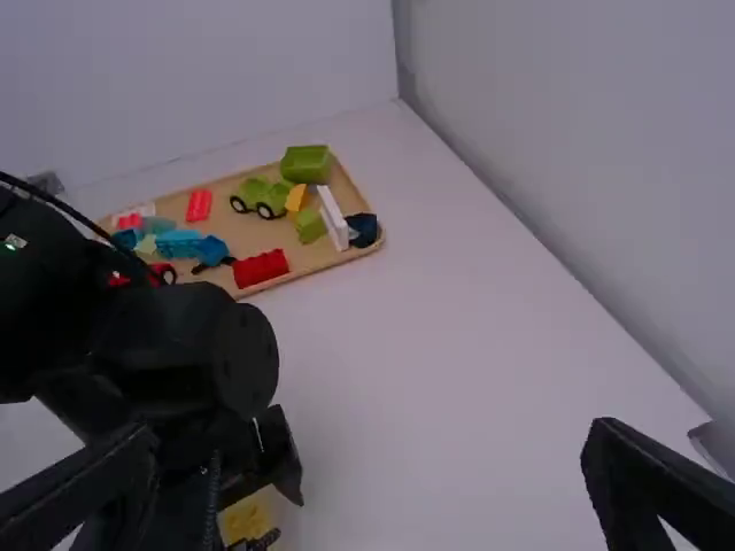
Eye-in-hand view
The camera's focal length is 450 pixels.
What's the depth of point <153, 217> in this frame (mm)? Tell me briefly.
About 653 millimetres.
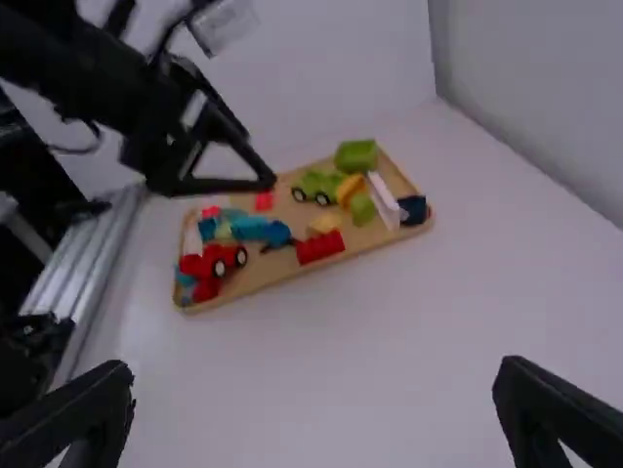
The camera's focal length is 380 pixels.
What's the depth of point <296, 237> in this frame (mm)? Tell me briefly.
About 575 millimetres.
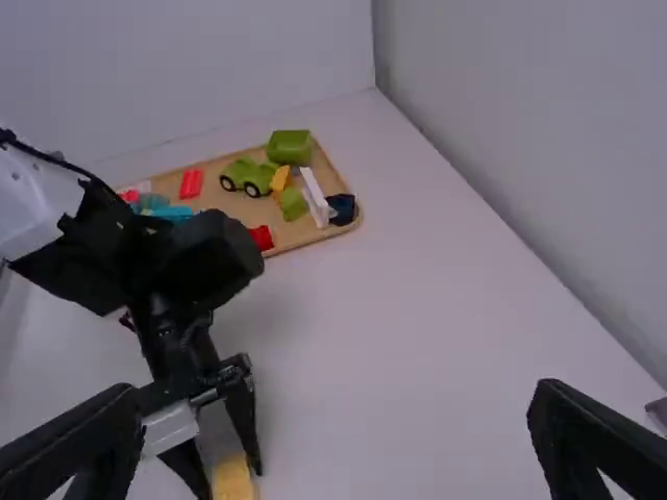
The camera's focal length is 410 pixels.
What's the depth of point <560, 400> in this frame (mm)? Tell me briefly.
About 82 millimetres.
